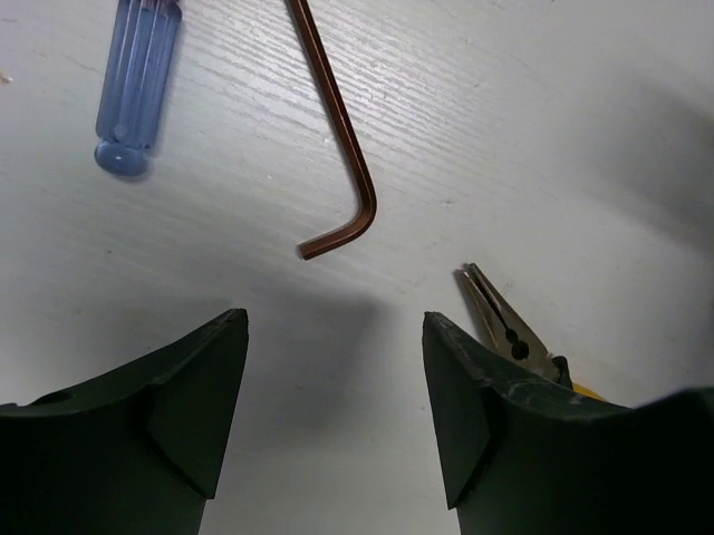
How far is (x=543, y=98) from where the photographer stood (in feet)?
0.568

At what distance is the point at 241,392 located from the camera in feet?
0.585

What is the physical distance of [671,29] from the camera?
0.580 ft

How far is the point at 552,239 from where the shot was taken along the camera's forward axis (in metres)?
0.190

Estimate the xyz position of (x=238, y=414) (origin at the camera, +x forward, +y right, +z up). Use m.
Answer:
(0.180, -0.046, -0.059)

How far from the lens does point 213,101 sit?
14.9 centimetres

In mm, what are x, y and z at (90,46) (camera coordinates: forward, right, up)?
(138, -82, 72)

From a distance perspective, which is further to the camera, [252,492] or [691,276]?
[691,276]

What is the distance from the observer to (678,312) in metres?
0.216

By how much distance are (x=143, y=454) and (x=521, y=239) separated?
0.163m

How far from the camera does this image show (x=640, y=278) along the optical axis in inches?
8.10

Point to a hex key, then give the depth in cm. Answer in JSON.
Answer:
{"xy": [349, 145], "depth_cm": 15.8}

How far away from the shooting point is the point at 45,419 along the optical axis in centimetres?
5.4

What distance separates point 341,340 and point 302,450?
54 millimetres

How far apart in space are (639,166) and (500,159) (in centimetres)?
6.8

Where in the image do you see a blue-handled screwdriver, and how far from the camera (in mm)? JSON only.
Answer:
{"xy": [136, 84], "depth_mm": 134}

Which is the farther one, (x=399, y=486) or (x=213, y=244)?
(x=399, y=486)

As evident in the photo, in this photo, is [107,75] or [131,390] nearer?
[131,390]
